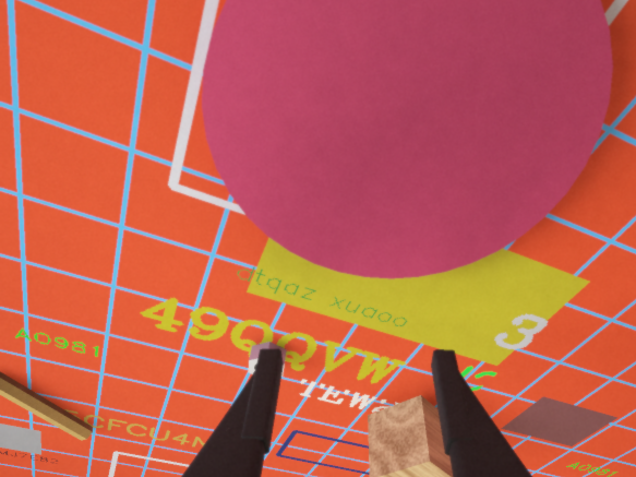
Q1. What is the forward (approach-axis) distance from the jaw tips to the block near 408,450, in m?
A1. About 0.006 meters.

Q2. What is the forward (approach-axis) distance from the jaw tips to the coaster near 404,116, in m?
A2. About 0.018 meters.

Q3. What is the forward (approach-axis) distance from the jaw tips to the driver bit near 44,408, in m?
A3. About 0.021 meters.

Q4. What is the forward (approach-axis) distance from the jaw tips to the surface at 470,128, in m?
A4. About 0.018 meters.

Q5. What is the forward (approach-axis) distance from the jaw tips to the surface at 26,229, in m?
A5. About 0.022 meters.

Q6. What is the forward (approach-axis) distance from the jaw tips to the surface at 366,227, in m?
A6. About 0.019 meters.

